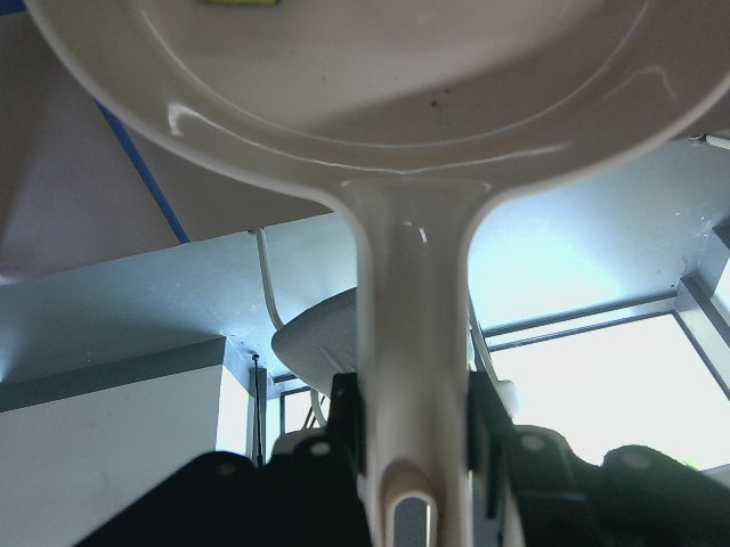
10 in: is the spot at <244, 107> farther than that from the camera?
no
What's the difference between how far the spot at <72, 350> is and how far the spot at <335, 83> is from the camera?
65.8 in.
how much farther is the spot at <110, 298> compared to the spot at <648, 68>
About 60.0 in further away.
what is distance of the spot at <362, 40> to the camera
Estimated at 7.7 in.
Quick sanity check: the spot at <438, 108> more than 3.2 in out from the camera?
yes
